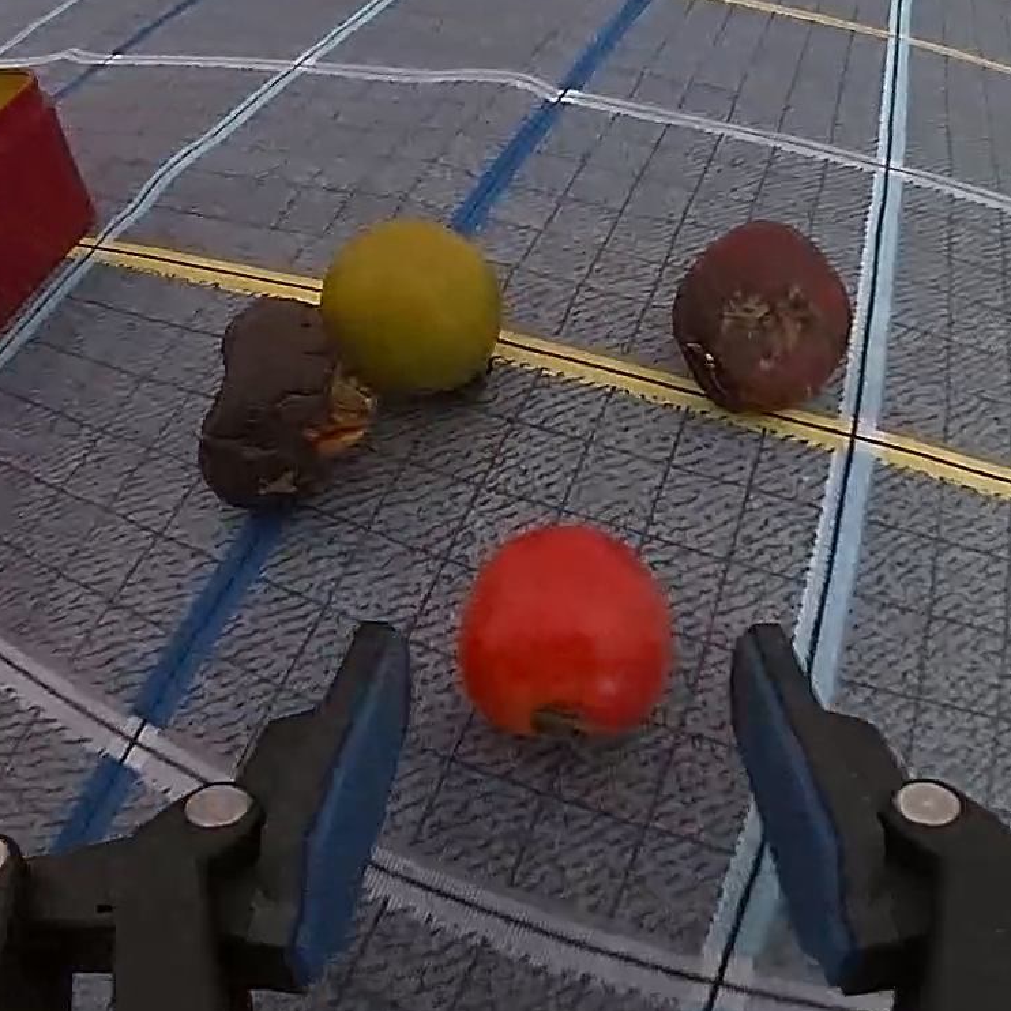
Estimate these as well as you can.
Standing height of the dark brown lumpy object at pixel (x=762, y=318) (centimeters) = 3
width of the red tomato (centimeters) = 3
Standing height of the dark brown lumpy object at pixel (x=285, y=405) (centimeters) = 3
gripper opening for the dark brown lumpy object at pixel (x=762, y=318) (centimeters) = 4
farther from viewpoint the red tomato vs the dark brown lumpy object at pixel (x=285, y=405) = dark brown lumpy object
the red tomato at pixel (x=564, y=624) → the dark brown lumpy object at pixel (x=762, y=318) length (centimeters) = 8
